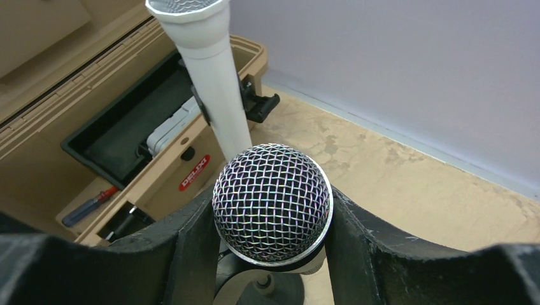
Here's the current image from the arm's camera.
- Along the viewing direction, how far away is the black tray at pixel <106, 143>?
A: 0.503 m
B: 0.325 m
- A: 0.503 m
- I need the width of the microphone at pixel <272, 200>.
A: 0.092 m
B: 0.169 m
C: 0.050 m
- C: 0.050 m
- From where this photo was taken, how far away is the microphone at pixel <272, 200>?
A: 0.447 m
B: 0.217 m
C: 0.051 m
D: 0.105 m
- D: 0.105 m
